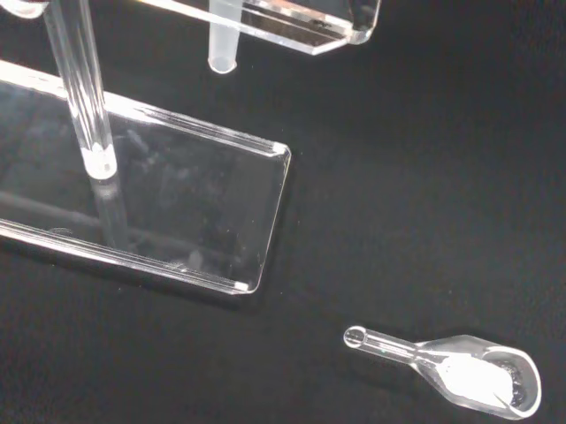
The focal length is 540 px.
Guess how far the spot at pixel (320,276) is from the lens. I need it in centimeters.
30.3 centimeters
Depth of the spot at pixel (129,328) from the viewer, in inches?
10.7 inches
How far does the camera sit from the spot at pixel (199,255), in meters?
0.293 meters
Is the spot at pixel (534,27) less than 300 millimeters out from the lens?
no
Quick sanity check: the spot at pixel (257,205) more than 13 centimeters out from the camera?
yes
